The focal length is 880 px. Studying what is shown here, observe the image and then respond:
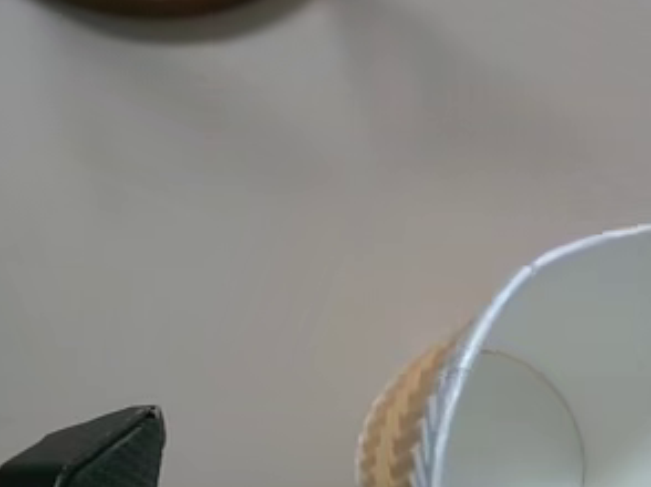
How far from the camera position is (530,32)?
22.2 cm

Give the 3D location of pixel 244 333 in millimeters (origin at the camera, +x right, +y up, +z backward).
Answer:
(-18, -20, -192)

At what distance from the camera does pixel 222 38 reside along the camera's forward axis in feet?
0.669

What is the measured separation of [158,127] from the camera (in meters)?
0.197

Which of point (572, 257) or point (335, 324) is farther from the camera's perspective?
point (335, 324)

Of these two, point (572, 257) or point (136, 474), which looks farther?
point (572, 257)

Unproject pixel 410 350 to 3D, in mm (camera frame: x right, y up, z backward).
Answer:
(20, -25, -200)

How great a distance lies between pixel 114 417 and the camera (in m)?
0.097

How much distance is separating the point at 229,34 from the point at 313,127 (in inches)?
1.10

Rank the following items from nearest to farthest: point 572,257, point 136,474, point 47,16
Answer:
point 136,474 < point 572,257 < point 47,16

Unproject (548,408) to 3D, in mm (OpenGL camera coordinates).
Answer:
(52, -39, -202)

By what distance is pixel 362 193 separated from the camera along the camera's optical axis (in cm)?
20.4

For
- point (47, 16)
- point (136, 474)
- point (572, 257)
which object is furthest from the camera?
point (47, 16)

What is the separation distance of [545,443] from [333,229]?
70 mm

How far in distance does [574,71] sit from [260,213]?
3.49 inches

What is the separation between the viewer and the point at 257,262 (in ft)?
0.642

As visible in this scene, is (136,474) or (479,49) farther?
(479,49)

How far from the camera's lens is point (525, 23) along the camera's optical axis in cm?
22.2

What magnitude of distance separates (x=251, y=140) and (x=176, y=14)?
1.27 inches

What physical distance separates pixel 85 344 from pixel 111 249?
21mm

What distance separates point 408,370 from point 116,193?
74mm

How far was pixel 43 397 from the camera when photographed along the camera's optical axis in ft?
0.590

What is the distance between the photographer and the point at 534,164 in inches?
8.49
